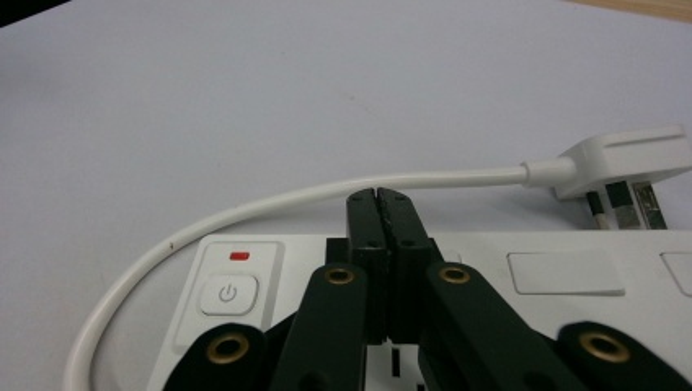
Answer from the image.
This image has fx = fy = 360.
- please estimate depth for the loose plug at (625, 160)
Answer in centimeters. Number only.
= 12.1
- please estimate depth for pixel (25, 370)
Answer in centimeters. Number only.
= 12.9
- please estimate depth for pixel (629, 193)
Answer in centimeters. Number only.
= 12.6
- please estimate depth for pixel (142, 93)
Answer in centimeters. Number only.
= 24.5
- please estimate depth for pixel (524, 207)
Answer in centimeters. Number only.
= 15.0
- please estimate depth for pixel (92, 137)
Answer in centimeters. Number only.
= 21.8
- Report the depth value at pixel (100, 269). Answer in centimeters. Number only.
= 15.4
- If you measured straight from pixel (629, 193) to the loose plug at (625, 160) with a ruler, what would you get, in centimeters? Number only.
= 1.3
